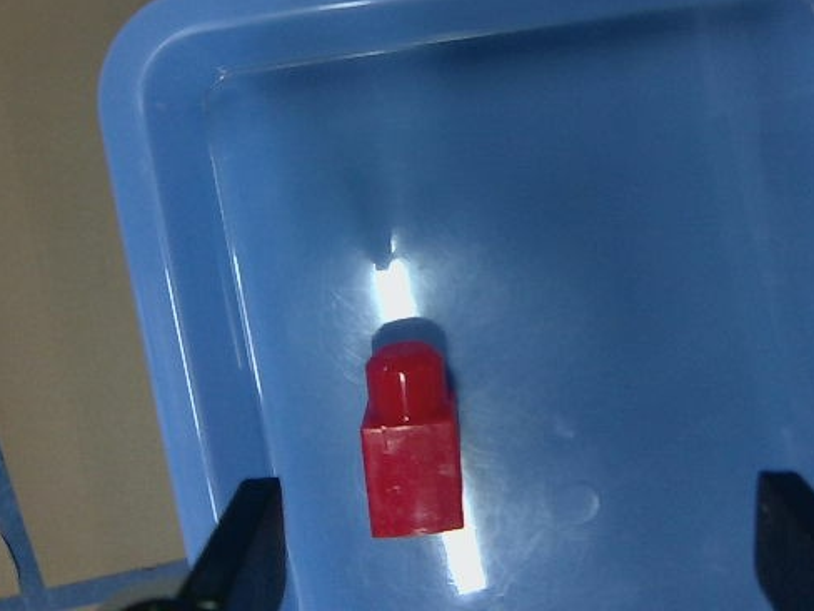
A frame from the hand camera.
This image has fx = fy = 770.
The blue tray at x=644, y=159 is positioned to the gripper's right.
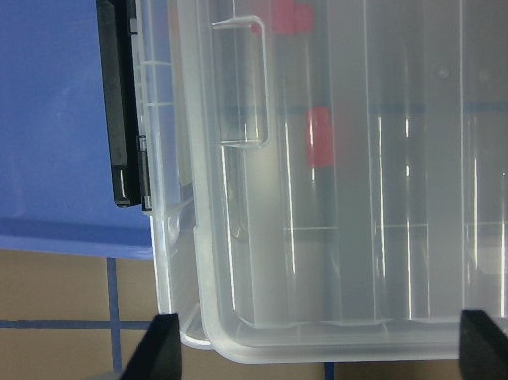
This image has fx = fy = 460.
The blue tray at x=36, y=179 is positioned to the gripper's left.
